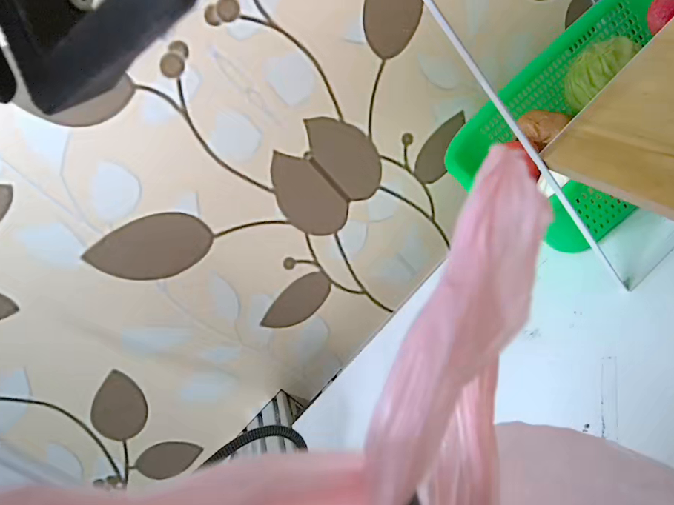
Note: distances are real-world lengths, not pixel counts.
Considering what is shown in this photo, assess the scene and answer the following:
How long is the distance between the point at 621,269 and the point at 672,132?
0.20 meters

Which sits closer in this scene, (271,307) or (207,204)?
(207,204)

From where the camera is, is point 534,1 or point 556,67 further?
point 534,1

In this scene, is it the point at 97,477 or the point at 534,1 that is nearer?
the point at 534,1

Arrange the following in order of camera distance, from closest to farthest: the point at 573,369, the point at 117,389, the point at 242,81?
the point at 573,369
the point at 242,81
the point at 117,389

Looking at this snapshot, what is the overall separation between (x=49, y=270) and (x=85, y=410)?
18.9 centimetres

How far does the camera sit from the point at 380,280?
0.75m

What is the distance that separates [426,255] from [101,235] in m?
0.44

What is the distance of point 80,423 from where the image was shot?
2.345 feet

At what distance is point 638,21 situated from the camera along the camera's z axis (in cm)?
60.9

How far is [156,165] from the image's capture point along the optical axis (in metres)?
0.63

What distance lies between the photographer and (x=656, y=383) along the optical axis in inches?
14.76

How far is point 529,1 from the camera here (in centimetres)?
67.3

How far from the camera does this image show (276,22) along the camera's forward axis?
0.61 metres

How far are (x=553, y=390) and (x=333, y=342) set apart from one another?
38.0cm

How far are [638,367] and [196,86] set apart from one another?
543mm

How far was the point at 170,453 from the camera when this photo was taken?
760 millimetres

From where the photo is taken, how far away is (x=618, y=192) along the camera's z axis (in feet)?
0.98

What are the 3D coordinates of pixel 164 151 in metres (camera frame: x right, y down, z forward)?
(-0.210, -0.120, 0.626)

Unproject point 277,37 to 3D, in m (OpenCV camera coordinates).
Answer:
(-0.072, -0.255, 0.612)

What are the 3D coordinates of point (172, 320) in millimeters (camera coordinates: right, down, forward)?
(-216, 82, 698)

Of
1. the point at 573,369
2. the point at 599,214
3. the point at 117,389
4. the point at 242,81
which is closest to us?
the point at 573,369

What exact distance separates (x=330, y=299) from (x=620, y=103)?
1.582 ft
